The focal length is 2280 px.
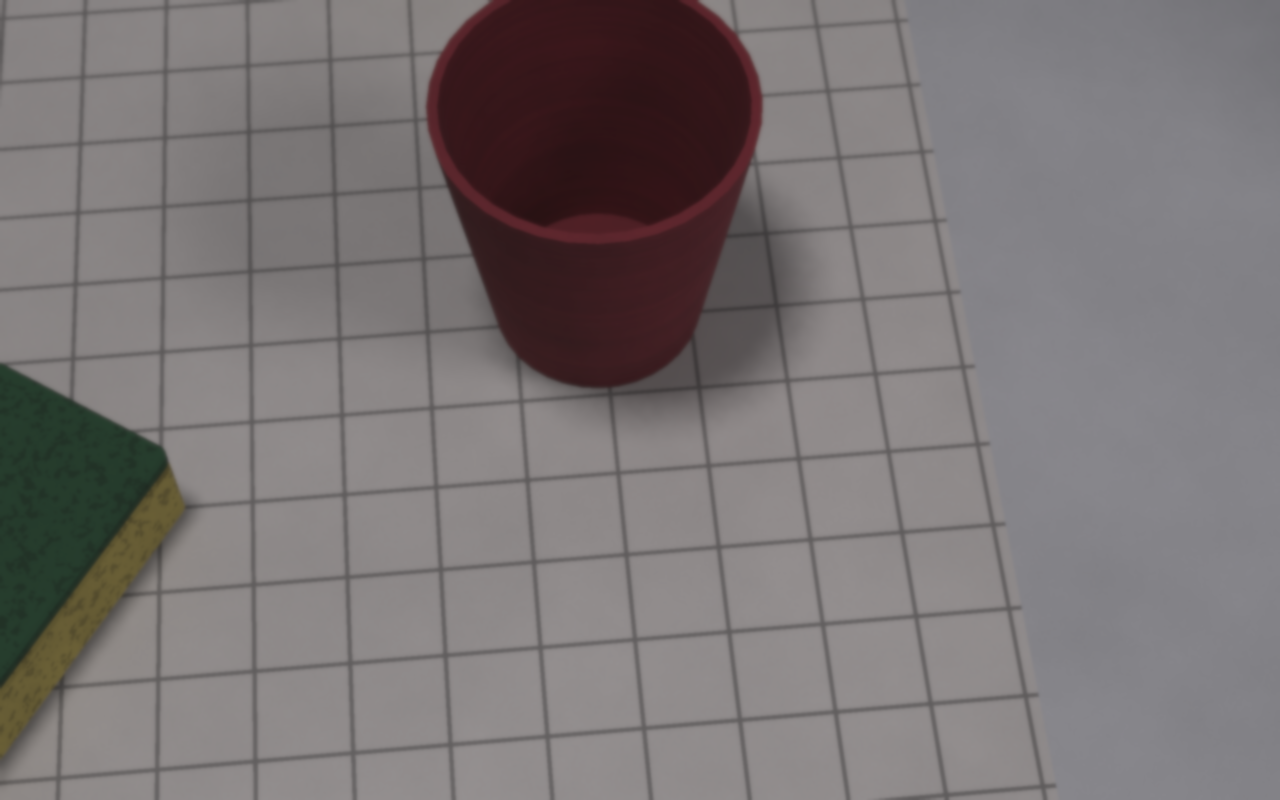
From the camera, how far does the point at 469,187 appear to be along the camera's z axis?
58.5cm

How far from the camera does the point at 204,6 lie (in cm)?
73.6

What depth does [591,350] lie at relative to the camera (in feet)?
2.101

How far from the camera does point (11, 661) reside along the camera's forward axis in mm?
587

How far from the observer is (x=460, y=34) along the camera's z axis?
0.610 metres

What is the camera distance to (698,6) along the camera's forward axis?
0.615 meters

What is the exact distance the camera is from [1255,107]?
2.363ft

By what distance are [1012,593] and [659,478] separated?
0.343 feet

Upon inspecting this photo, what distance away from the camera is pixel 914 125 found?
2.345 feet

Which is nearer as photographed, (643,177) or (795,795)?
(795,795)

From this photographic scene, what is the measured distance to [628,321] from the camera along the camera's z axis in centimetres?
62.4

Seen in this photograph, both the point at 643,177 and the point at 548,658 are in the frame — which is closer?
the point at 548,658

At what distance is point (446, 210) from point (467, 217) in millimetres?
99

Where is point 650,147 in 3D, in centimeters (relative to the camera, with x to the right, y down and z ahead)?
(0.3, -7.4, 66.4)

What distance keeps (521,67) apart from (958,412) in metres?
0.161

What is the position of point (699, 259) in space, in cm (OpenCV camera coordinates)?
(1.6, -3.8, 61.2)

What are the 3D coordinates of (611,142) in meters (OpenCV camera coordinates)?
(-0.008, -0.075, 0.668)

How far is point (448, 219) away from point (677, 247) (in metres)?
0.125

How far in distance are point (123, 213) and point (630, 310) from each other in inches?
6.96

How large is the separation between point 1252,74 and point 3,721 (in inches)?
16.84

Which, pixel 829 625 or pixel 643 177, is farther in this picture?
pixel 643 177
